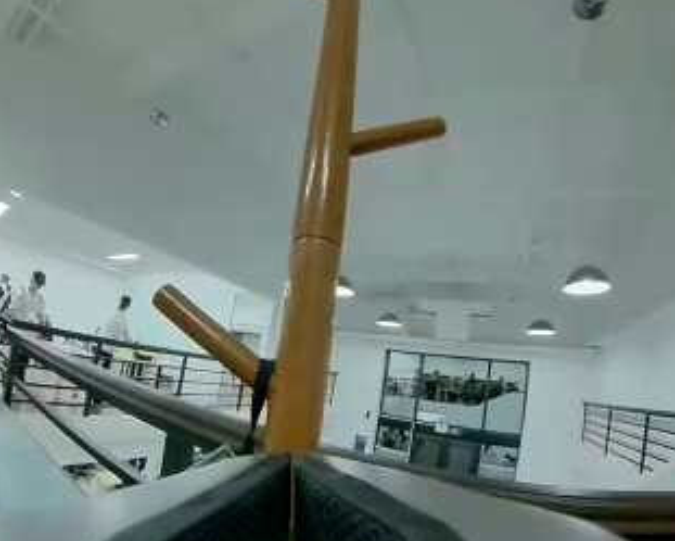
- Need depth of the spot at pixel <370, 383> from the camera. [feet] Reply in plain English.
- 23.8 ft, roughly.
- Give me the direct distance from the spot at pixel <517, 376> to the spot at pixel <424, 435>. [feet] Reply in plain English.
- Approximately 7.6 ft.
- What's the range from the camera to the spot at pixel <517, 376>, in feet? Reply in plain English.
- I'd estimate 20.6 ft.
- Which is nearer in depth, the spot at pixel <218, 57> or the spot at pixel <417, 248>? Reply in plain English.
- Pretty sure it's the spot at pixel <218, 57>.
- Between the spot at pixel <252, 209> and the spot at pixel <424, 435>, which is at greater depth? Reply in plain English.
- The spot at pixel <424, 435> is deeper.
- How far into the scene is the spot at pixel <413, 220>, counting from the camera, in feet? Reply in plain English.
- Approximately 14.8 ft.
